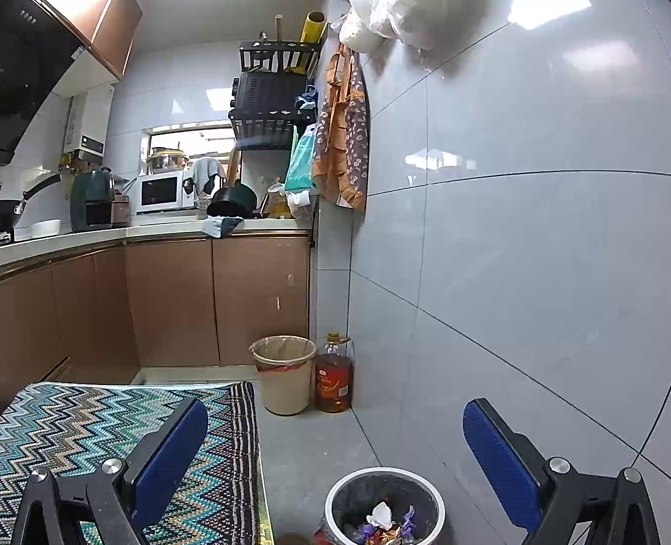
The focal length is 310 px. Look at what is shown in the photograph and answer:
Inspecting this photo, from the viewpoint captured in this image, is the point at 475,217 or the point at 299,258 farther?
the point at 299,258

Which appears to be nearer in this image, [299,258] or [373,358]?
[373,358]

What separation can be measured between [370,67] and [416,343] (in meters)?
1.03

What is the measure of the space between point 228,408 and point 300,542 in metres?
0.49

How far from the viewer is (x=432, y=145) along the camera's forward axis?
0.65m

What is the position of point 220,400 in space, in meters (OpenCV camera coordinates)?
(-0.216, 0.232, 0.505)

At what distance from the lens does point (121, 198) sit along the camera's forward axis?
1440 mm

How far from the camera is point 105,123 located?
1.40 meters

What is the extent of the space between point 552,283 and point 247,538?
49.9 cm

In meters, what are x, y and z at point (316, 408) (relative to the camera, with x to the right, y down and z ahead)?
(-0.084, 0.600, 1.264)

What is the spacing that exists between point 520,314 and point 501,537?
41.5 centimetres

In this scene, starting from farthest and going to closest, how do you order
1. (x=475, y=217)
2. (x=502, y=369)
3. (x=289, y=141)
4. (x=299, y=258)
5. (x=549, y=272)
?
(x=289, y=141) > (x=299, y=258) > (x=475, y=217) > (x=502, y=369) > (x=549, y=272)

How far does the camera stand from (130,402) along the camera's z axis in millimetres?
455

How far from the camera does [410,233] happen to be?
77.3 centimetres

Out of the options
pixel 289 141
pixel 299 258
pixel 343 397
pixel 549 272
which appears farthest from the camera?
pixel 289 141

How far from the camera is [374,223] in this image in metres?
1.02

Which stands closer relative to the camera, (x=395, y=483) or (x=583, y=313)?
(x=583, y=313)

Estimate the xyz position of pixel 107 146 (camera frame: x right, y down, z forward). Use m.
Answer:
(-1.532, -0.930, 1.530)

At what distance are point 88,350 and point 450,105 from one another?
1333 mm

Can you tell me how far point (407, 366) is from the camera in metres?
0.77

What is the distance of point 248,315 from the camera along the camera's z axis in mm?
1412

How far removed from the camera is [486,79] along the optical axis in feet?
1.43

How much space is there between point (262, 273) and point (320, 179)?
0.53 meters
